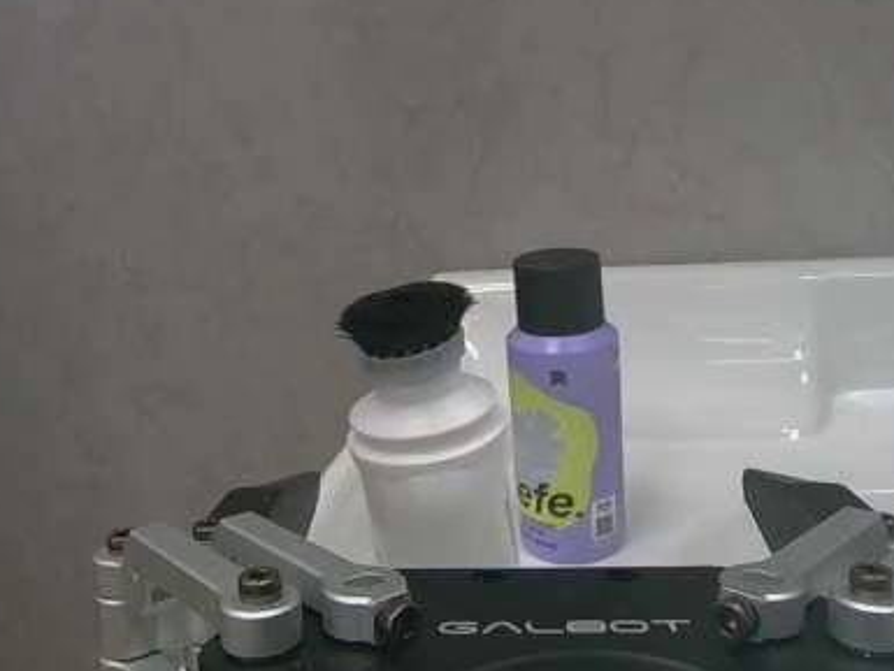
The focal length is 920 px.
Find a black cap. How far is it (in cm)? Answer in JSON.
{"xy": [558, 279], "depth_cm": 34.0}
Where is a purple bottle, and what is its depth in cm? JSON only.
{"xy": [563, 347], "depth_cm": 34.2}
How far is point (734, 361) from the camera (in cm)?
47.6
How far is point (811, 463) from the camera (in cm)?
42.7
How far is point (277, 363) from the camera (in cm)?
59.1
